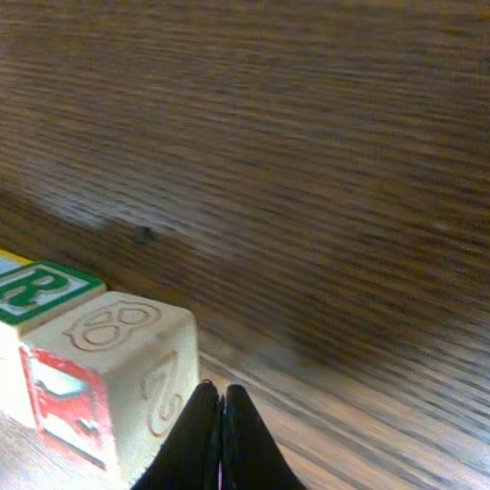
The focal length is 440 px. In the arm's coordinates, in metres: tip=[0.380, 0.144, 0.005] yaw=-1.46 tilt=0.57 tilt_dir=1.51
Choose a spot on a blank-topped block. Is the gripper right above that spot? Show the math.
Blank-topped block: at (110, 355)
Going straight down, the gripper lands at: (248, 374)
Offset right in the image ≈ -0.020 m
Offset up in the image ≈ 0.011 m
Image right, in the arm's axes = (cos(yaw), sin(yaw)) = (cos(-1.46), sin(-1.46)) = (0.111, -0.994)
Image up, in the arm's axes = (-sin(yaw), cos(yaw)) = (0.994, 0.111)
Move = offset right × image right + offset up × image up = -0.020 × (0.111, -0.994) + 0.011 × (0.994, 0.111) = (0.009, 0.021) m
Target = tip + move = (0.380, 0.144) + (0.009, 0.021) = (0.389, 0.165) m
Length of the move = √(0.009² + 0.021²) = 0.023 m
Lined up (within 0.02 m)? 0.023 ≥ 0.02, so no
